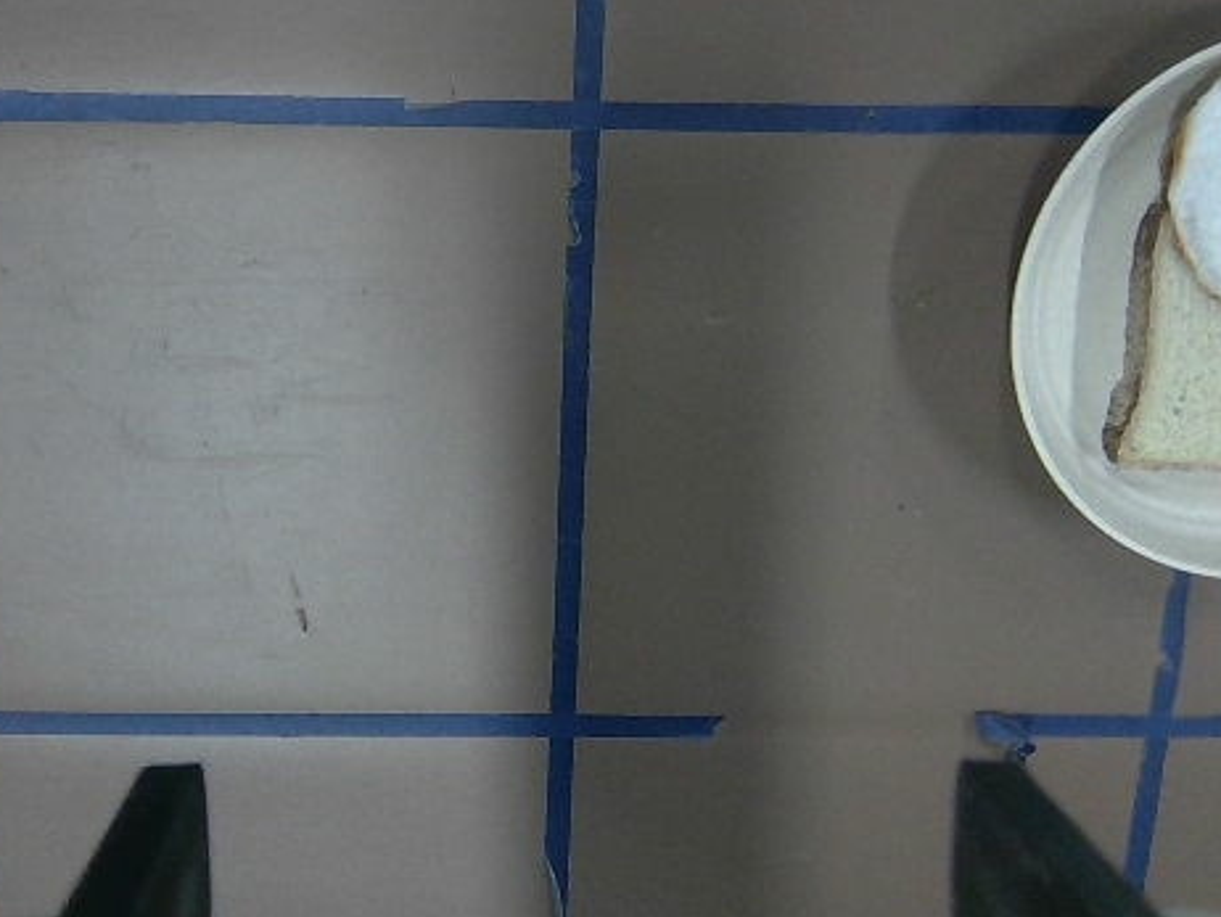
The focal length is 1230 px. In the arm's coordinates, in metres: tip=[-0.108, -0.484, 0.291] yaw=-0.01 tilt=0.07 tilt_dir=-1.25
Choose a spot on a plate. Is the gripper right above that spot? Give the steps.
Plate: at (1203, 521)
Spot straight below the gripper: (495, 366)
Gap right in the image ≈ 0.266 m
Gap up in the image ≈ -0.065 m
Image right, in the arm's axes = (cos(yaw), sin(yaw)) = (cos(-0.01), sin(-0.01)) = (1.000, -0.010)
Image up, in the arm's axes = (-sin(yaw), cos(yaw)) = (0.010, 1.000)
Move = gap right × image right + gap up × image up = 0.266 × (1.000, -0.010) + (-0.065) × (0.010, 1.000) = (0.265, -0.068) m
Goal = tip + move = (-0.108, -0.484) + (0.265, -0.068) = (0.157, -0.552) m
Distance to move = √(0.265² + (-0.068)²) = 0.274 m
Lined up (within 0.02 m)? 0.274 ≥ 0.02, so no
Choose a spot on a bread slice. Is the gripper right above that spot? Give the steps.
Bread slice: at (1217, 387)
Spot straight below the gripper: (495, 366)
Gap right in the image ≈ 0.260 m
Gap up in the image ≈ -0.011 m
Image right, in the arm's axes = (cos(yaw), sin(yaw)) = (cos(-0.01), sin(-0.01)) = (1.000, -0.010)
Image up, in the arm's axes = (-sin(yaw), cos(yaw)) = (0.010, 1.000)
Move = gap right × image right + gap up × image up = 0.260 × (1.000, -0.010) + (-0.011) × (0.010, 1.000) = (0.260, -0.014) m
Goal = tip + move = (-0.108, -0.484) + (0.260, -0.014) = (0.152, -0.498) m
Distance to move = √(0.260² + (-0.014)²) = 0.260 m
Lined up (within 0.02 m)? 0.260 ≥ 0.02, so no
